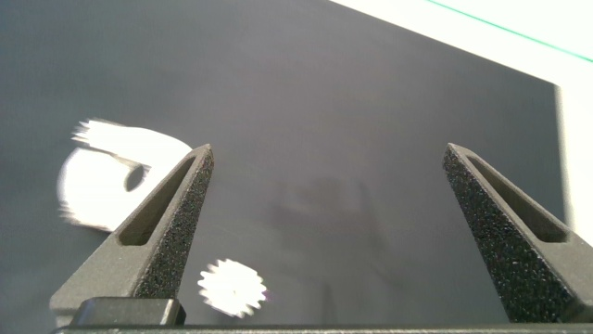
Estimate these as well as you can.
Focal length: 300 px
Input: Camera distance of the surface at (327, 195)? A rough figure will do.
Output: Approximately 0.40 metres.
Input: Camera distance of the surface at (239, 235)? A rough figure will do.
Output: Approximately 0.37 metres.
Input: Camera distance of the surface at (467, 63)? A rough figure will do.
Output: Approximately 0.57 metres.
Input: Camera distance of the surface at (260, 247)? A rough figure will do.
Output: Approximately 0.36 metres.
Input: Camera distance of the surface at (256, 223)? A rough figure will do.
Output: Approximately 0.37 metres.
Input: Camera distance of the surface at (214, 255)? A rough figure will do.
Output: Approximately 0.35 metres.
